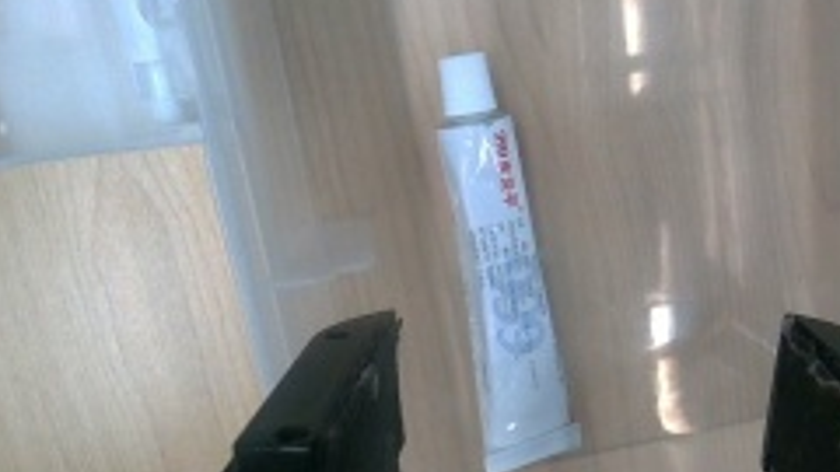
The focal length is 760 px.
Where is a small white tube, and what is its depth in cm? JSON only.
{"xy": [530, 428], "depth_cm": 25.8}
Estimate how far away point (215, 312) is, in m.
0.230
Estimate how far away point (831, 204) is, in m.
0.257
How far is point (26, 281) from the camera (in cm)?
21.8
